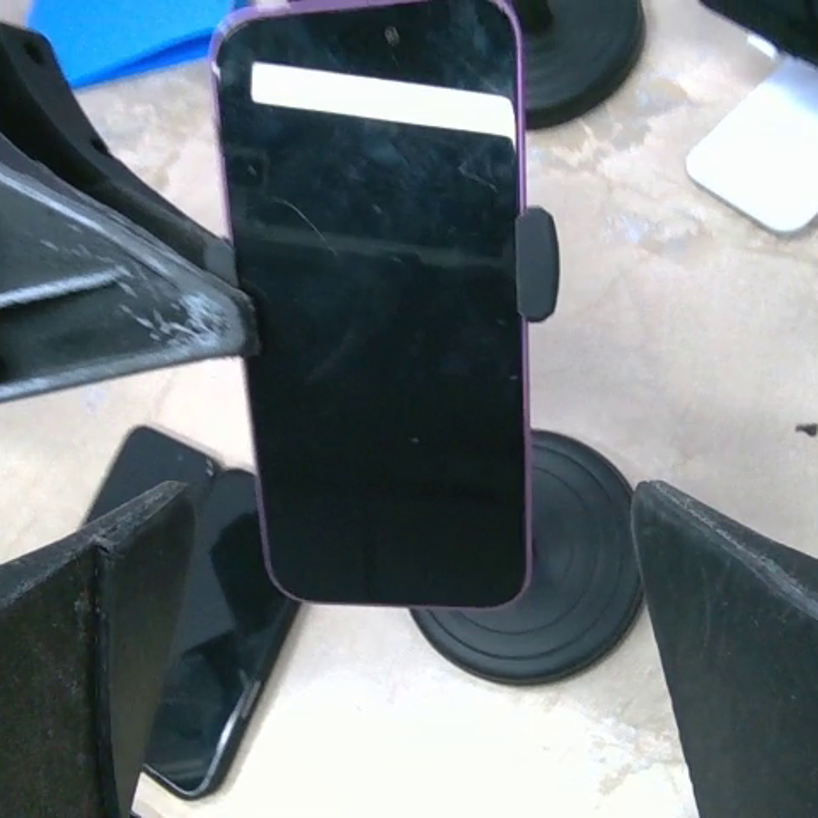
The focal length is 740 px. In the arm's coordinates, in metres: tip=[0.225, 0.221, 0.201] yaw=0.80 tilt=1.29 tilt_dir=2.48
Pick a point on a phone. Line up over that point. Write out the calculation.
Phone: at (368, 106)
Where the gripper would land: (475, 538)
Gap right in the image ≈ -0.004 m
Gap up in the image ≈ 0.086 m
Image right, in the arm's axes = (cos(yaw), sin(yaw)) = (cos(0.80), sin(0.80)) = (0.697, 0.717)
Image up, in the arm's axes = (-sin(yaw), cos(yaw)) = (-0.717, 0.697)
Move = gap right * image right + gap up * image up = -0.004 * (0.697, 0.717) + 0.086 * (-0.717, 0.697) = (-0.064, 0.057) m
Target = tip + move = (0.225, 0.221) + (-0.064, 0.057) = (0.161, 0.278) m
Length of the move = sqrt((-0.064)^2 + 0.057^2) = 0.086 m
Lined up before moving (within 0.02 m)? 0.086 >= 0.02, so no
